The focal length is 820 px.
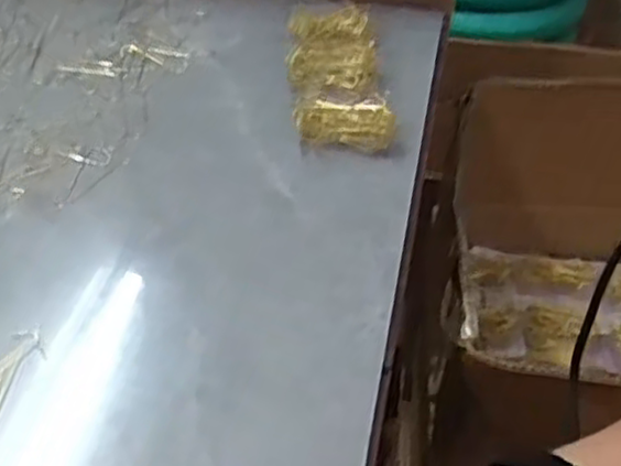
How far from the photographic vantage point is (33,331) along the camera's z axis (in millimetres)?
468

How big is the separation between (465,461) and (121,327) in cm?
35.3

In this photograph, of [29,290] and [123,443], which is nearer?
[123,443]

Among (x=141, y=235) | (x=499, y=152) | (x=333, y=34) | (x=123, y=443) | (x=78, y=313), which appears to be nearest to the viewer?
(x=123, y=443)

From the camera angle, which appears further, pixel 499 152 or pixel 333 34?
pixel 499 152

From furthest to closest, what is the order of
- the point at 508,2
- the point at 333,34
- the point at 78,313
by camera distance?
the point at 508,2
the point at 333,34
the point at 78,313

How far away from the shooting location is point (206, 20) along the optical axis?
75.8 centimetres

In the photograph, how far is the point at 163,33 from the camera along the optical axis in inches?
29.55

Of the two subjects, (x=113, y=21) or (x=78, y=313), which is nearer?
(x=78, y=313)

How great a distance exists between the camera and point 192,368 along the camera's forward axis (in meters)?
0.456

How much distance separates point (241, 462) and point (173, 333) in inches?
3.70

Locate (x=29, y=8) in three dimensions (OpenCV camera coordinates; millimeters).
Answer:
(-267, -213, 770)

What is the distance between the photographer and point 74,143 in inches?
24.14

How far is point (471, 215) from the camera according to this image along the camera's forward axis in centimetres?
94.5

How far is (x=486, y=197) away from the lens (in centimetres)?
91.4

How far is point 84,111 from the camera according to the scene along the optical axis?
645 mm

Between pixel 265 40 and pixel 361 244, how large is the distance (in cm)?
27.5

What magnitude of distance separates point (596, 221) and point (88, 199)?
0.658 m

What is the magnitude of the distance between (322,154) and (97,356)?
0.737 ft

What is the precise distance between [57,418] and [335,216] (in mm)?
216

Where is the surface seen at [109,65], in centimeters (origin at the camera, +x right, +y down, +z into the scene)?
(-17.5, -14.5, 70.7)

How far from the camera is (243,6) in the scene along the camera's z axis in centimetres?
75.9

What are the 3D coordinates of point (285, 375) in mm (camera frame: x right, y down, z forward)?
(-14, 79, 456)
